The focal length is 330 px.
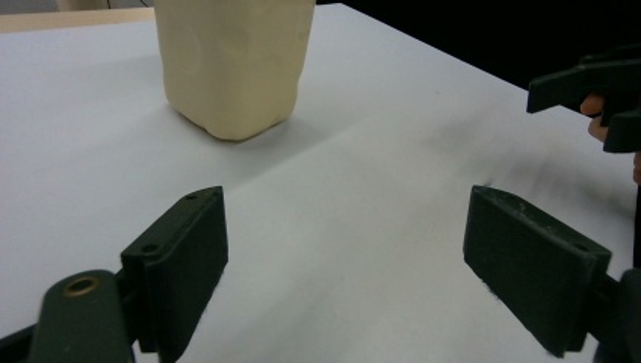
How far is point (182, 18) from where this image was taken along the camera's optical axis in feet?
0.633

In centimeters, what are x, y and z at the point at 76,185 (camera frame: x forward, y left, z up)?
(19.1, 14.3, -0.2)

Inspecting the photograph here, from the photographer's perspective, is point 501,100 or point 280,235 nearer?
point 280,235

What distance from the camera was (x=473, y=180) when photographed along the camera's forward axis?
11.14 inches

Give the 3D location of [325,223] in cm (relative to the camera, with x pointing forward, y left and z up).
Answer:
(21.1, -0.3, -2.6)

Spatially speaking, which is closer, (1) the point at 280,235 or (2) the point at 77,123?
(1) the point at 280,235

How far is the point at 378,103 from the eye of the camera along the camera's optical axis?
1.147ft

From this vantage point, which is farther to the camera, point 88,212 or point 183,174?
point 183,174

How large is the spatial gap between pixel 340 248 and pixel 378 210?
47 mm

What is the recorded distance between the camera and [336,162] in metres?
0.259

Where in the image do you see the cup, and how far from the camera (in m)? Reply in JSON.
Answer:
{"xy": [235, 64], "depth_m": 0.195}

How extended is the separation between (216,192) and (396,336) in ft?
0.411

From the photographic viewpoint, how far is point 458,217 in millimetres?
244

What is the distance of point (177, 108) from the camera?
9.67 inches

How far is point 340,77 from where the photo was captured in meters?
0.375

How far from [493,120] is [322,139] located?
22.7 centimetres

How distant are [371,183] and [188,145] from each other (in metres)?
0.137

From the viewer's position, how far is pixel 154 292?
0.064 meters
